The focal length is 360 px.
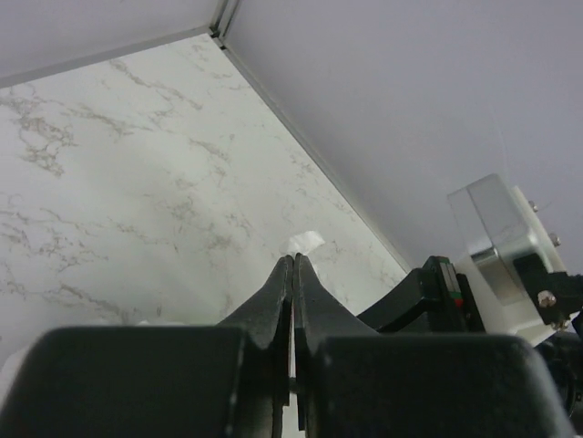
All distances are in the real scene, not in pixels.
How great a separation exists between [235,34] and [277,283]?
2.363 ft

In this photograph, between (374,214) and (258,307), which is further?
(374,214)

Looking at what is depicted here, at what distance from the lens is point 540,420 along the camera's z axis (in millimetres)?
29

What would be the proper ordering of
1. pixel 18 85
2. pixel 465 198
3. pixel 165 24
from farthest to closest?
pixel 165 24, pixel 18 85, pixel 465 198

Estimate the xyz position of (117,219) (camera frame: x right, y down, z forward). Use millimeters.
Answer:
(-234, -1, 464)

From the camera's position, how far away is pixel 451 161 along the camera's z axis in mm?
583

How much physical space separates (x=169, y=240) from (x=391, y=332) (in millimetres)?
375

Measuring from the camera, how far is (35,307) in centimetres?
38.8

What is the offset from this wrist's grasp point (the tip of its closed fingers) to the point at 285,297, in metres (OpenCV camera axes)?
(-0.002, 0.003, -0.048)

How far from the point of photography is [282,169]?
2.077 feet

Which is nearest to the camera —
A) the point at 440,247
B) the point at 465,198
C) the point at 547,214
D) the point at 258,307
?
the point at 258,307

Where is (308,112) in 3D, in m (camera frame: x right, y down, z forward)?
(0.023, -0.212, 0.704)

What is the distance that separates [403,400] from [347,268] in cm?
60.0

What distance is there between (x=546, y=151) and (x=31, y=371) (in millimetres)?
602

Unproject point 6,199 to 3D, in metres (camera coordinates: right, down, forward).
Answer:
(-0.338, -0.024, 0.412)

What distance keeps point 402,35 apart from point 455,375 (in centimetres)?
59.0

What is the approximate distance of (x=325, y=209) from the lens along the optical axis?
64.7 centimetres

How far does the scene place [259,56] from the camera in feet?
2.307

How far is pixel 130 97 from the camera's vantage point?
54.0cm

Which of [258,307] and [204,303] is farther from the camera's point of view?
[204,303]

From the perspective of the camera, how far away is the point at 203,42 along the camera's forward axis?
0.656m

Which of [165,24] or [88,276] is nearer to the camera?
[88,276]

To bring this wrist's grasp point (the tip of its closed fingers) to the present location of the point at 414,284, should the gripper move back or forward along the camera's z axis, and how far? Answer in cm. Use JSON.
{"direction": "forward", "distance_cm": 3.4}

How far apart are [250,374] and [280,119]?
2.197 ft

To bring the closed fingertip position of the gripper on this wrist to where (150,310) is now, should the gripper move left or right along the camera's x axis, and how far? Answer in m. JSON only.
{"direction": "left", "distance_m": 0.181}

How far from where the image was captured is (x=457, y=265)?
0.194m

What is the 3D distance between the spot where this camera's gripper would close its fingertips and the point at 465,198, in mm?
78
